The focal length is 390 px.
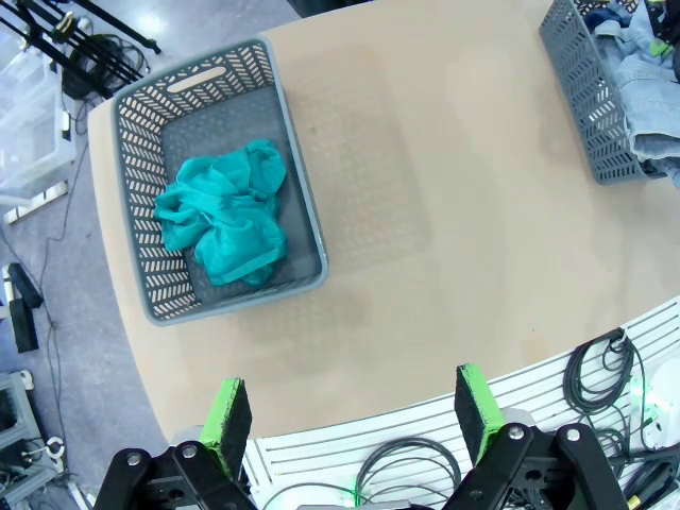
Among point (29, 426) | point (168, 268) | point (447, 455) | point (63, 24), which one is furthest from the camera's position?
point (29, 426)

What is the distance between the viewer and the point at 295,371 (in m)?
0.525

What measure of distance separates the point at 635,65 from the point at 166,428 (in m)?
0.877

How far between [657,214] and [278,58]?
660mm

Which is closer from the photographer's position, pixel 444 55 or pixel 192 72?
pixel 192 72

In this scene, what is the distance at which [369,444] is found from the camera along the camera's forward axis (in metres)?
0.662

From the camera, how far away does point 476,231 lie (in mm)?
503

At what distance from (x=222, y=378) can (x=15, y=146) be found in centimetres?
197.0

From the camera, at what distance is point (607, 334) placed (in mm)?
609

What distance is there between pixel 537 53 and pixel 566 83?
2.68 inches

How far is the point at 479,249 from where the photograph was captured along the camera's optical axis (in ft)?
1.651

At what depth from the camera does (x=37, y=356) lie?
146.9 centimetres

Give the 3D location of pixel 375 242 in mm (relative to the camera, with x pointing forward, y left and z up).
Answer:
(514, -50, 19)

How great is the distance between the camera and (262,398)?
0.530 m

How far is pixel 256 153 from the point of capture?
1.553 ft

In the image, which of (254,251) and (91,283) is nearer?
(254,251)

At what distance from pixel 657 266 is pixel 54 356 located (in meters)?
2.191

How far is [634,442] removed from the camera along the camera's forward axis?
61.1cm

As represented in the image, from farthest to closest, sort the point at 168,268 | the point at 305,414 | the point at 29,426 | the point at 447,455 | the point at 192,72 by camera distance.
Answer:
the point at 29,426 → the point at 447,455 → the point at 305,414 → the point at 168,268 → the point at 192,72

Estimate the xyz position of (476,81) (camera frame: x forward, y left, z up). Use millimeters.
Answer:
(499, -203, 257)

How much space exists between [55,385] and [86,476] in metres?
0.518

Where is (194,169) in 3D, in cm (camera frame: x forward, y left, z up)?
(43.3, 17.3, 10.5)

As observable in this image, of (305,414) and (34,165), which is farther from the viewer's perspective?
(34,165)
